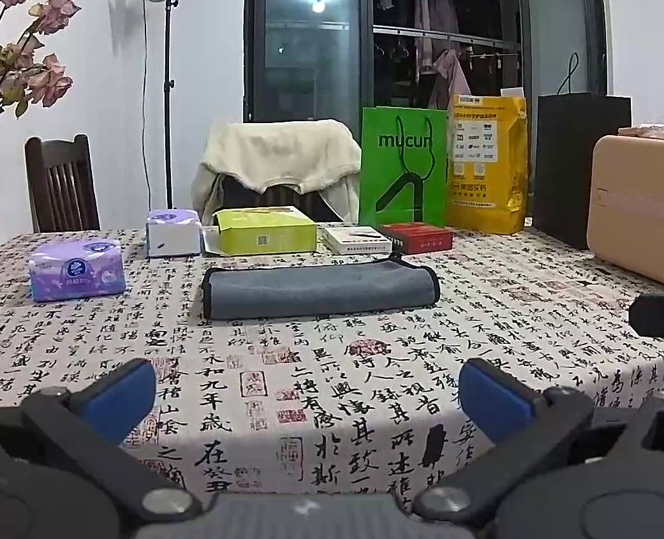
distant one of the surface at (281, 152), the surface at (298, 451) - the surface at (281, 152)
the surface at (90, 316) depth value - 2 feet
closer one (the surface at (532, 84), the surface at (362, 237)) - the surface at (362, 237)
